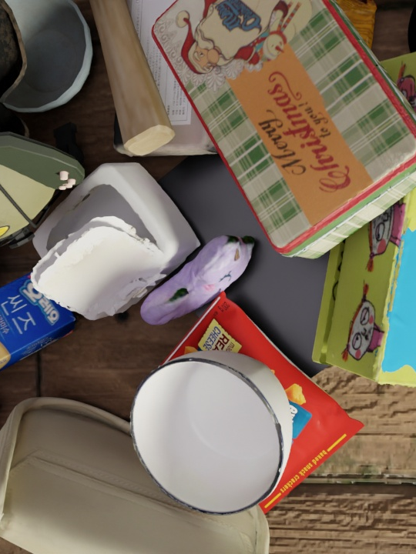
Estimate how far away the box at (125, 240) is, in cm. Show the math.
Endpoints: (46, 297), (164, 190)
Actual span ≈ 12.2 cm
Span in pixels = √((164 − 46)² + (297 − 190)²) = 159 px
Focal length ≈ 710 px
Depth = focal length × actual span ÷ span in pixels = 710 × 12.2 ÷ 159 = 54.5 cm
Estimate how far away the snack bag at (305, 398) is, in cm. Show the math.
Endpoints: (183, 337), (315, 470)
Actual span ≈ 14.9 cm
Span in pixels = √((315 − 183)² + (470 − 337)²) = 187 px
Depth = focal length × actual span ÷ span in pixels = 710 × 14.9 ÷ 187 = 56.6 cm
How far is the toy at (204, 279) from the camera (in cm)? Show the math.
Endpoints: (150, 324), (250, 236)
Actual span ≈ 10.2 cm
Span in pixels = √((250 − 150)² + (324 − 236)²) = 133 px
Depth = focal length × actual span ÷ span in pixels = 710 × 10.2 ÷ 133 = 54.5 cm
